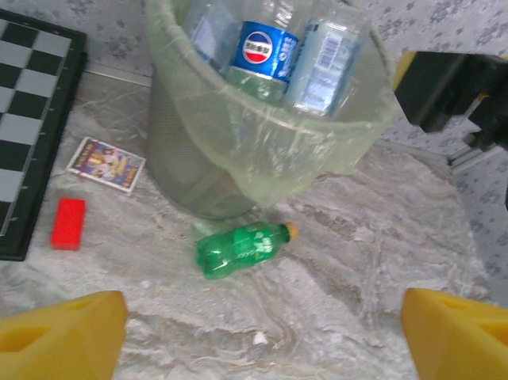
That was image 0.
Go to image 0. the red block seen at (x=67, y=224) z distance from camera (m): 0.378
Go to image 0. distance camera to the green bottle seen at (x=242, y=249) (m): 0.430
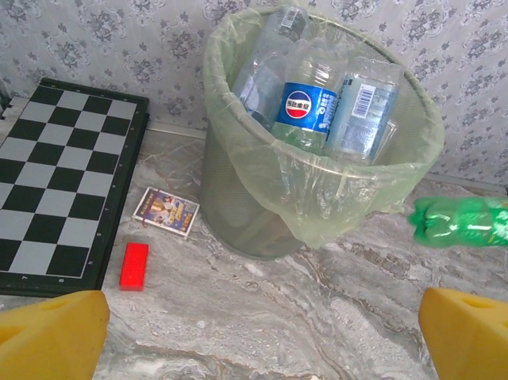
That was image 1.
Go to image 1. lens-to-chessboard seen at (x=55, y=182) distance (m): 0.442
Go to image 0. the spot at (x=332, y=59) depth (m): 0.291
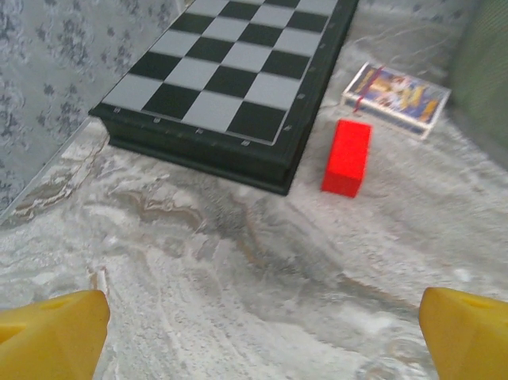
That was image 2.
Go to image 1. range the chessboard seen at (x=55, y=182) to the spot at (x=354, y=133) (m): 0.410
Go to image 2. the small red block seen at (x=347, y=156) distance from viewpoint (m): 0.247
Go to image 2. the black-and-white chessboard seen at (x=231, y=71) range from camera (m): 0.291
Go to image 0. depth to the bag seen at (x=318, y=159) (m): 0.252
